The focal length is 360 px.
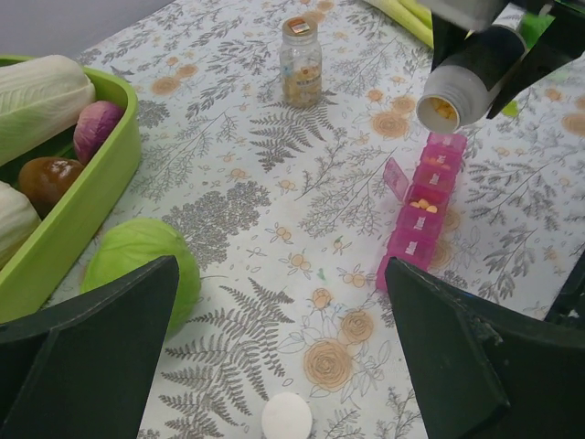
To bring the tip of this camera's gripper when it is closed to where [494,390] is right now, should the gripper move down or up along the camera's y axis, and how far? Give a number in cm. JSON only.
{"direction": "down", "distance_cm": 1.7}

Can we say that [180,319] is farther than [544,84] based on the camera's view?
No

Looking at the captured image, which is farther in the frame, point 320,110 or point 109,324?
point 320,110

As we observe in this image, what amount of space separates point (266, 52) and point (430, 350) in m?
0.518

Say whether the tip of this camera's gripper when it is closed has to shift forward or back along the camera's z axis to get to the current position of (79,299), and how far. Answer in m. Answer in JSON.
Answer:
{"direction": "back", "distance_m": 0.054}

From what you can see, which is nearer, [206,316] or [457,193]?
[206,316]

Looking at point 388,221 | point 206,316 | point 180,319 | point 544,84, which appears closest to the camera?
point 180,319

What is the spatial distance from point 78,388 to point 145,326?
0.124 feet

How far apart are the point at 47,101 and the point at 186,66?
0.747 ft

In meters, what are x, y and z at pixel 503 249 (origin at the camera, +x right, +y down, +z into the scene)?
(0.208, 0.025, 0.339)

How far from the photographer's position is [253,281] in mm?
339

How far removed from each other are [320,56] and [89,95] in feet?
0.865

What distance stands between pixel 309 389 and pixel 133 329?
0.215 m

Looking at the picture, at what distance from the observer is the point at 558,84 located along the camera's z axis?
454 millimetres

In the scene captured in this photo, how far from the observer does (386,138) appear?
42.3cm

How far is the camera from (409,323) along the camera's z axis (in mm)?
124

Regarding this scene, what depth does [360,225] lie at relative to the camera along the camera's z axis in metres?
0.363

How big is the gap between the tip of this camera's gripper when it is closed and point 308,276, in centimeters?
19.3

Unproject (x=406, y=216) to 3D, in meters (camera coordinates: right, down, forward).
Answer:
(0.115, -0.006, 0.341)

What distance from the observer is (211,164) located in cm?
42.1

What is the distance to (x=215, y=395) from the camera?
28.9 cm

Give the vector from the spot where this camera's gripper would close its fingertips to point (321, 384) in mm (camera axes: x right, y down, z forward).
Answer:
(30, 112, 139)

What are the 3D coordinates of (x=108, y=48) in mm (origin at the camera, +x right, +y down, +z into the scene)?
(-282, -279, 566)

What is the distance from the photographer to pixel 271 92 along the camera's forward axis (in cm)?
48.1

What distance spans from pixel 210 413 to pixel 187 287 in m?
0.103

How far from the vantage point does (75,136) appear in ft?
1.208

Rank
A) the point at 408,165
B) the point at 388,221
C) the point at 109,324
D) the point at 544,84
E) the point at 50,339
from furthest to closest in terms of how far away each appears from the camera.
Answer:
the point at 544,84 > the point at 408,165 > the point at 388,221 > the point at 109,324 > the point at 50,339
